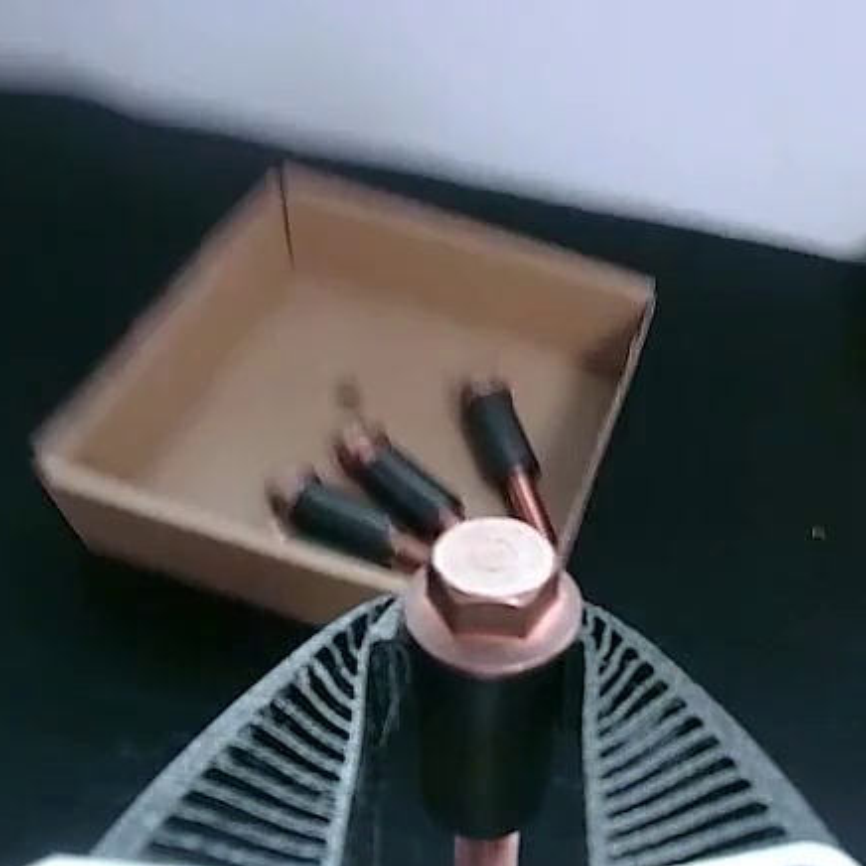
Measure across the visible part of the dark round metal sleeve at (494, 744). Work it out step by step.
Real span: about 1.8 cm
Edge pixels: (421, 739), (552, 748)
Span in the image = sqrt((552 - 421)^2 + (748 - 739)^2) = 131 px
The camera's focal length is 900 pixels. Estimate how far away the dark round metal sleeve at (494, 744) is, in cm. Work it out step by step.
Depth = focal length * real span / span in the image = 900 * 1.8 / 131 = 12.4 cm
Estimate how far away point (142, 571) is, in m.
0.296
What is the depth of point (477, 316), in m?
0.357
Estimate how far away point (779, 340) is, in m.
0.385
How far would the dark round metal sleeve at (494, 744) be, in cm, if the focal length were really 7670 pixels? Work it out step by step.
Depth = focal length * real span / span in the image = 7670 * 1.8 / 131 = 105.4 cm
